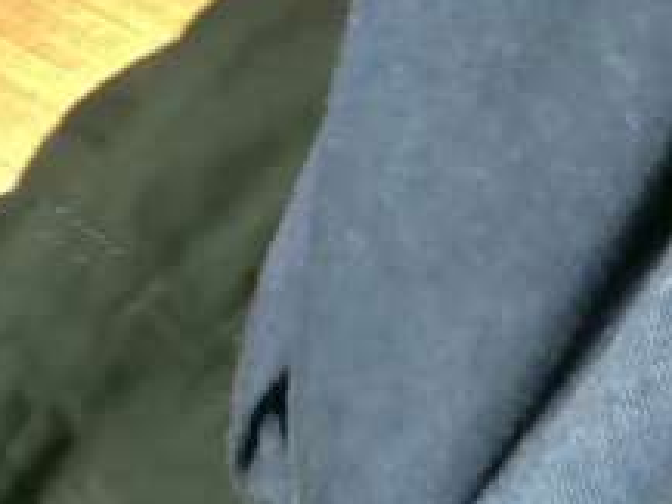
If I'm looking through this camera, how far away is the black folded garment seen at 57,443? Report lengths in inches. 10.7 in.
The surface at 85,490 vs the surface at 270,66: is the first one nearer the camera? Yes.
From this vantage point, how far off is the surface at 252,119? Report lengths in inches. 12.1 in.
distance from camera to the surface at 106,425? Report lengths in inches. 10.9 in.
